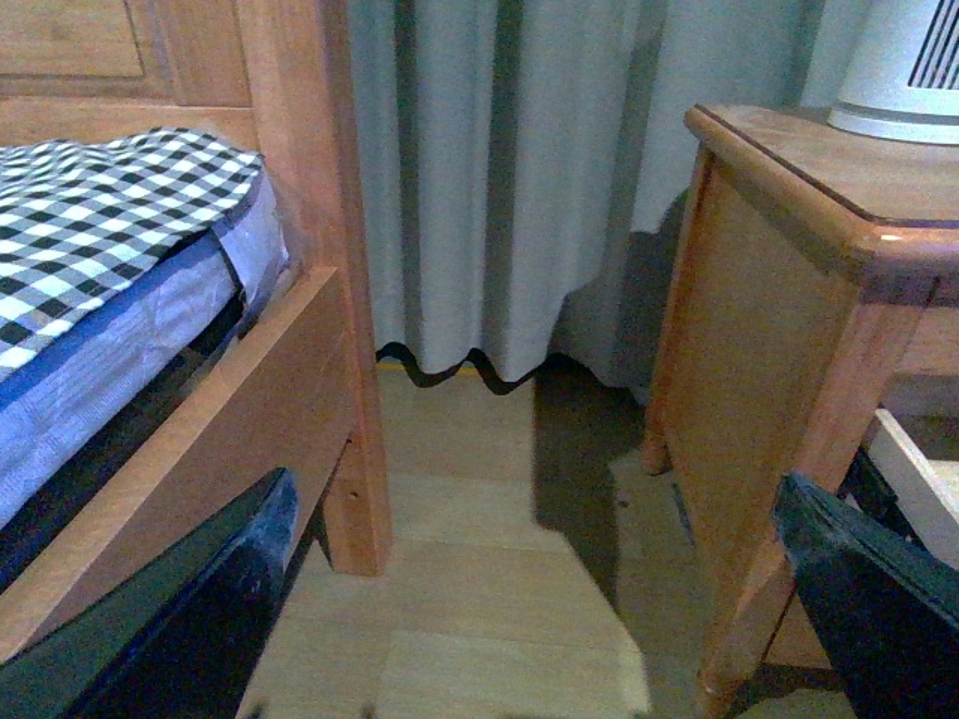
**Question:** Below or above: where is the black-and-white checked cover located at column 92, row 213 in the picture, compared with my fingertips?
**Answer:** above

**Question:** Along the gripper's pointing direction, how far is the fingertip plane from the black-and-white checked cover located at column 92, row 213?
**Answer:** 23.4 centimetres

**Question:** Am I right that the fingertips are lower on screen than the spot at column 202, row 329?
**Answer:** yes

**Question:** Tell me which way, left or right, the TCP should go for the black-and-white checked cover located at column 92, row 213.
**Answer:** left

